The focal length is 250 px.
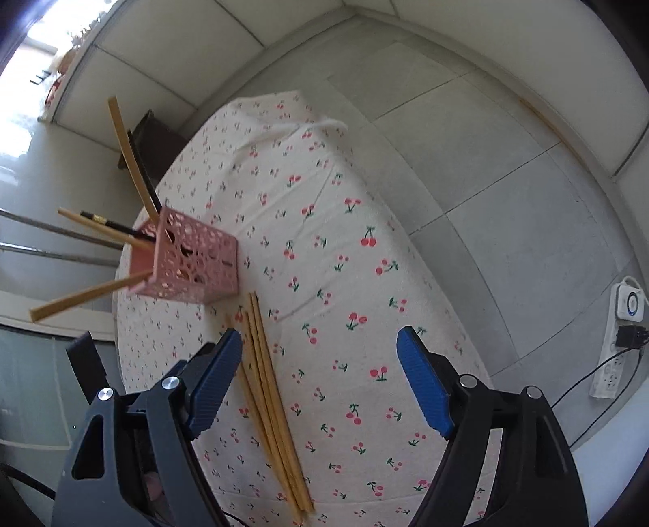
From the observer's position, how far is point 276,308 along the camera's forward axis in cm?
22.7

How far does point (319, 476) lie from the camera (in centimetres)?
17.2

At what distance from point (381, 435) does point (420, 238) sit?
0.356 m

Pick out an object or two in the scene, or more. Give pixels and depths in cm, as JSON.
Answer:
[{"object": "table", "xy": [365, 283], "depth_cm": 19.2}]

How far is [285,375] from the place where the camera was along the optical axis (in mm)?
210

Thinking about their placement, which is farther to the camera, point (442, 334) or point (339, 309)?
point (339, 309)

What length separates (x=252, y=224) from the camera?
26.4cm

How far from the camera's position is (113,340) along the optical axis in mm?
456

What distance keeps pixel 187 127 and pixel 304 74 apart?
0.610 metres

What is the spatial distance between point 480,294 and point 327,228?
1.030 ft

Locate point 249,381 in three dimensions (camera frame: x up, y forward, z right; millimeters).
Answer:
(-115, 228, -72)

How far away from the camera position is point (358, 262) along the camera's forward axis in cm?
19.8

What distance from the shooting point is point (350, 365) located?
185 mm

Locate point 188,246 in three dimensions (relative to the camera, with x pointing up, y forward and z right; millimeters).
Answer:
(20, 206, -121)

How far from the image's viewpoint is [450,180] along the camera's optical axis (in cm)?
41.9

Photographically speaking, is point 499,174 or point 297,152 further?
point 499,174

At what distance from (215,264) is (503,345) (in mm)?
445

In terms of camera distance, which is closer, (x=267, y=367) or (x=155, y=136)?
(x=267, y=367)
